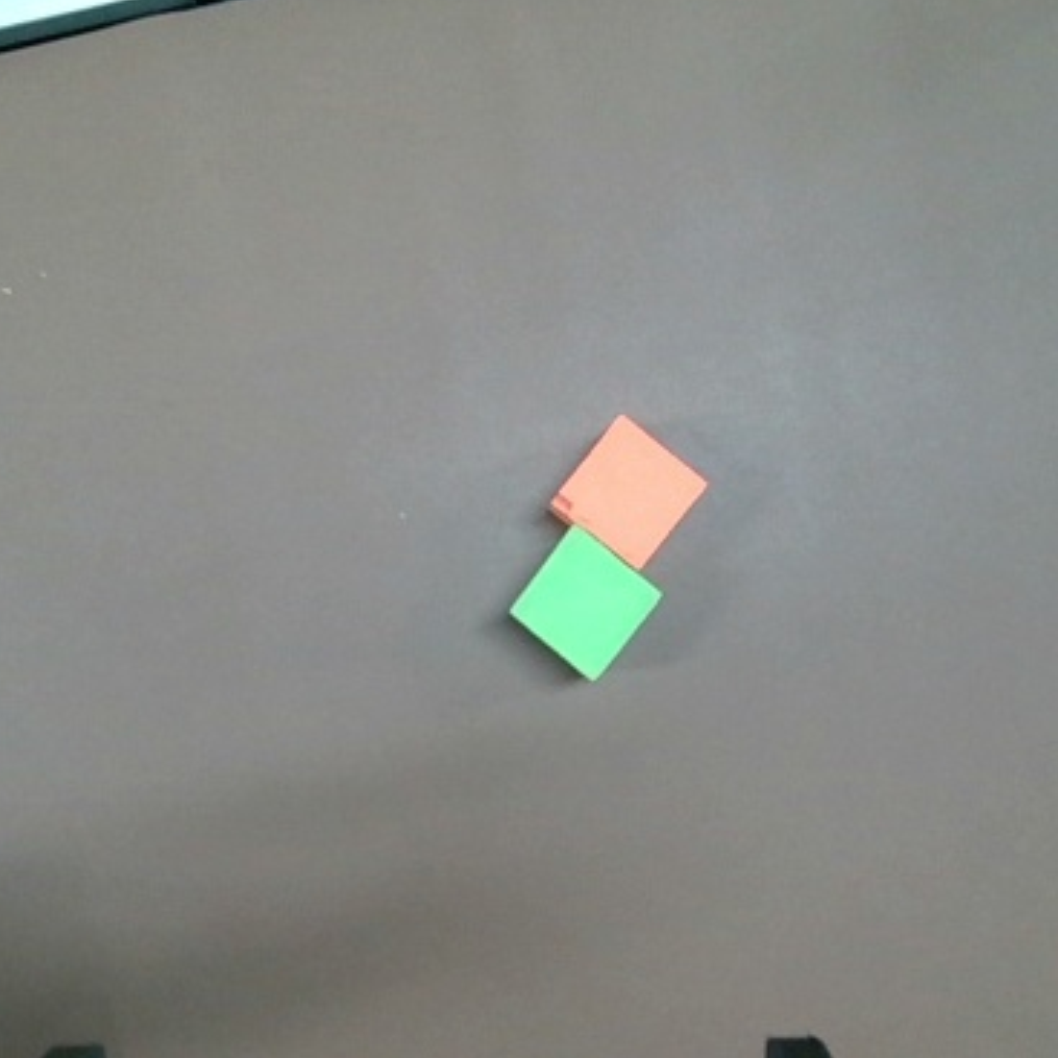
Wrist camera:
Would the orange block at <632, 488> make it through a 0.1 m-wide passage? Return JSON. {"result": true}
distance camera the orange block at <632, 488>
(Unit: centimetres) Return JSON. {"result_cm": 58.2}
